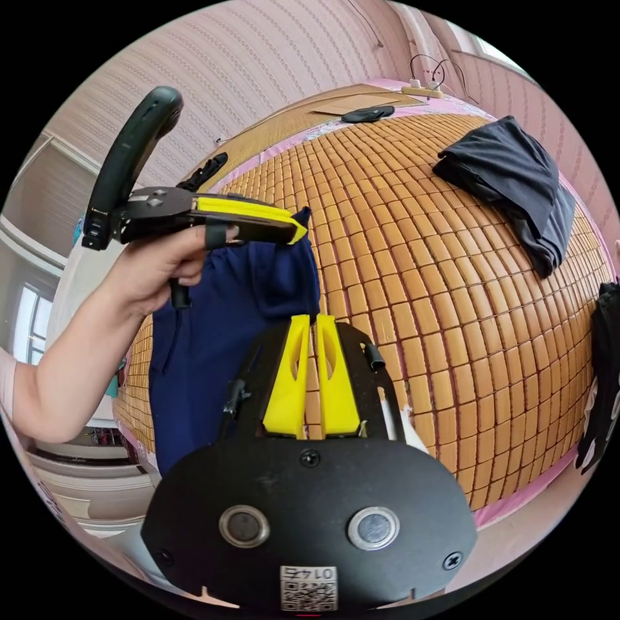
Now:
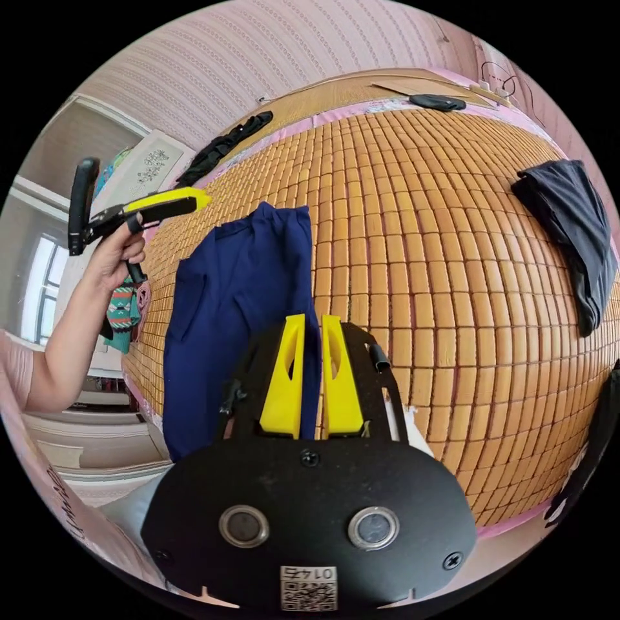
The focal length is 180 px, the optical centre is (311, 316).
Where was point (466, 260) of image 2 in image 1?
[392, 247]
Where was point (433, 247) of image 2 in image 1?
[359, 245]
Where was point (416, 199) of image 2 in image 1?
[343, 208]
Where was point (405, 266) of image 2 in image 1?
[336, 267]
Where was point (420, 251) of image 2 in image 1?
[350, 251]
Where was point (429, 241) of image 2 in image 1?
[355, 241]
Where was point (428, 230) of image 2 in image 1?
[353, 231]
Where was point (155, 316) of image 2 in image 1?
[138, 358]
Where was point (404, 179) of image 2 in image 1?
[332, 194]
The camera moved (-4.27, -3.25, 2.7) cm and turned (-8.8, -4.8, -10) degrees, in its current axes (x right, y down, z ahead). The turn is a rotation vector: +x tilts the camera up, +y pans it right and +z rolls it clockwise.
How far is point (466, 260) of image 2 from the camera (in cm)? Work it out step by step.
In image 1: (392, 247)
Lens distortion: too large to triangulate
Depth by eye ≈ 15.5 cm
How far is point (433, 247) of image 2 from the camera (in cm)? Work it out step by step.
In image 1: (359, 245)
Lens distortion: too large to triangulate
Depth by eye ≈ 17.5 cm
